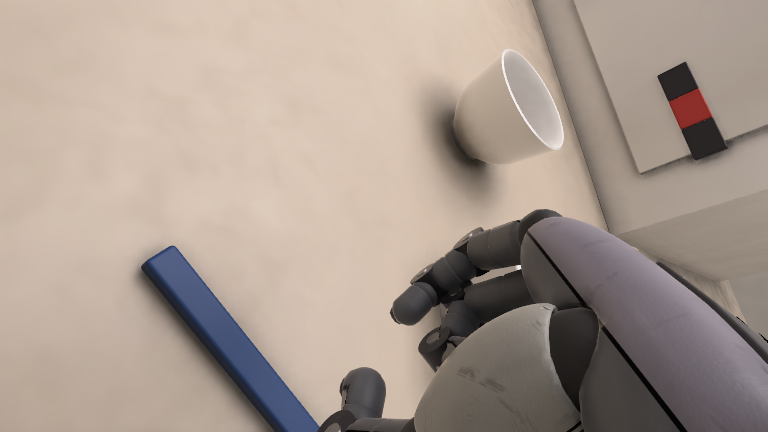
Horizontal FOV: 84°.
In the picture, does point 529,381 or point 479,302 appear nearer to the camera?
point 529,381

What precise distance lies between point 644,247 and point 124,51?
2.670 feet

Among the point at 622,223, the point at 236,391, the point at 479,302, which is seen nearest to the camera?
the point at 479,302

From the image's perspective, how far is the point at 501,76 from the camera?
0.36 meters

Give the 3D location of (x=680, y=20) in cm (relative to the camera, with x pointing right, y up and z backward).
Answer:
(45.4, 30.0, -65.1)

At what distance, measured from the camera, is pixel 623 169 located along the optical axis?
67.8 cm

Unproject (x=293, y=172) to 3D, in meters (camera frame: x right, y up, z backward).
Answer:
(-0.057, 0.027, -0.266)

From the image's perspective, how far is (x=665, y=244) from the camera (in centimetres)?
75.1

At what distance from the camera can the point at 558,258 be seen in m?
0.09

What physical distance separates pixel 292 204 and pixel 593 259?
0.649ft

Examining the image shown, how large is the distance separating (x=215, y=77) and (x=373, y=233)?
0.458 ft

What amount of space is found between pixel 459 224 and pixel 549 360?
31.0 centimetres

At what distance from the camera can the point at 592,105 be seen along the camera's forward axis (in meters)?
0.73

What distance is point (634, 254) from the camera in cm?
8.6

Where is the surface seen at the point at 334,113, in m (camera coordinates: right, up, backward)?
(-0.037, 0.076, -0.314)

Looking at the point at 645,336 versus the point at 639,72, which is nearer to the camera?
the point at 645,336

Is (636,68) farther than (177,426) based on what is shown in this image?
Yes

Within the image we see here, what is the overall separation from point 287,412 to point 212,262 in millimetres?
80

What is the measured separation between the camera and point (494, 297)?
137 mm

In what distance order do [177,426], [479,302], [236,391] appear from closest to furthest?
[479,302] < [177,426] < [236,391]

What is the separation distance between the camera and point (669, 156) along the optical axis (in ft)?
2.06

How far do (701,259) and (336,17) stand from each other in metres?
0.94

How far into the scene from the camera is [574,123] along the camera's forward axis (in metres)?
0.75
